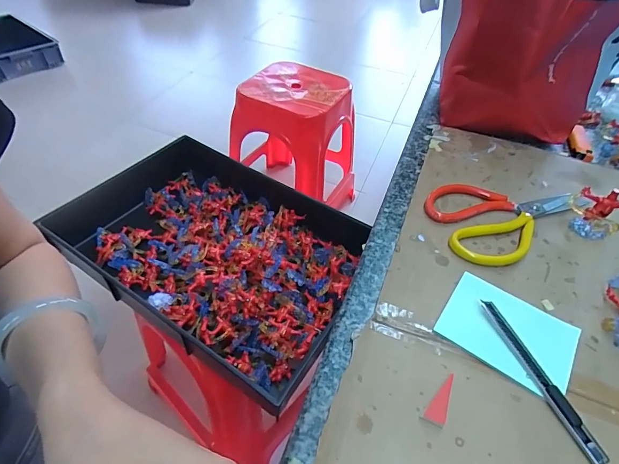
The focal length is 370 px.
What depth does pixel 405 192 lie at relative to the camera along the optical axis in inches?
17.08

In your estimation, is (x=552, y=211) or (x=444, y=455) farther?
(x=552, y=211)

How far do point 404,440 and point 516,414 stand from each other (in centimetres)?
8.6

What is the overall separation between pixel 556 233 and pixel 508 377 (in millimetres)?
197

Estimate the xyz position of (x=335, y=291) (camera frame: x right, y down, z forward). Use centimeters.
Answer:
(3.9, 9.1, 56.6)

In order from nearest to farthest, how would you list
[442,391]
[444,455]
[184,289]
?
[444,455] → [442,391] → [184,289]

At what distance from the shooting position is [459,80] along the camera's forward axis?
49.6 centimetres

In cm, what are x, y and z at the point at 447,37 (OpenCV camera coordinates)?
(20.4, -28.9, 54.6)

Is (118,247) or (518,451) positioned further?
(118,247)

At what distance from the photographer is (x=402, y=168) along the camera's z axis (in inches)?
18.26

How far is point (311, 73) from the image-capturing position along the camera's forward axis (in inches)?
50.11

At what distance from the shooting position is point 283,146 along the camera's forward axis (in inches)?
64.44

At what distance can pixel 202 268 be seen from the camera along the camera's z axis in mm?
594

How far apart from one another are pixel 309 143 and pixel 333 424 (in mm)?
952

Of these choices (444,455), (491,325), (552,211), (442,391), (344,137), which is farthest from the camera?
(344,137)

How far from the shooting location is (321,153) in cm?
114.6

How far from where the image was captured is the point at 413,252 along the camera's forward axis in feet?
1.200

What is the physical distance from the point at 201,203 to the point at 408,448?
57.4cm

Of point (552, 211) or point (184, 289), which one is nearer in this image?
point (552, 211)

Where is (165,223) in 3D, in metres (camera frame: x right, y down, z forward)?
(-0.264, -0.015, 0.677)

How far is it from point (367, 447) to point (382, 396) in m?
0.035

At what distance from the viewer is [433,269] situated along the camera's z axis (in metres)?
0.350

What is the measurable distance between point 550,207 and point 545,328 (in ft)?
0.546
